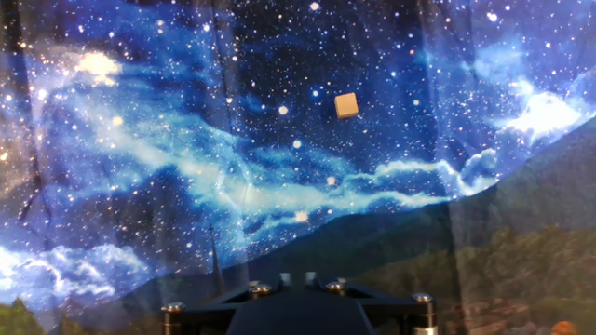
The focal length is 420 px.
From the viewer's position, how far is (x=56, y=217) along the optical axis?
17.03 inches

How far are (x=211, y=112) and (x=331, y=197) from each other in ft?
0.49

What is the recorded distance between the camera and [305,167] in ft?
1.41

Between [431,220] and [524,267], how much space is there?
0.339 feet

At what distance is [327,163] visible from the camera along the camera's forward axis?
431mm

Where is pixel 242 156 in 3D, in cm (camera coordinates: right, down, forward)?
(-6.1, -1.7, 43.2)

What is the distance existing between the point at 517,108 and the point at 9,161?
0.52m

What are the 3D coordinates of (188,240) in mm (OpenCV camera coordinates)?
(-115, 68, 430)

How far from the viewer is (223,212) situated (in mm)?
430

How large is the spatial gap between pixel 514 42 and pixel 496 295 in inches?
10.13

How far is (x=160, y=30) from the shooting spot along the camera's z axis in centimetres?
43.7

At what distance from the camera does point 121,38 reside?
0.44 m

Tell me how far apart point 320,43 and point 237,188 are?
0.565ft

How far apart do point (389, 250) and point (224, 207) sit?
0.17 metres

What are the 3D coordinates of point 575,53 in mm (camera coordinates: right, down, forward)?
(281, -123, 430)

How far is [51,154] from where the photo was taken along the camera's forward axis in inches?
17.13

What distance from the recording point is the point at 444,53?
0.43 metres

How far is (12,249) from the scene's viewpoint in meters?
0.43
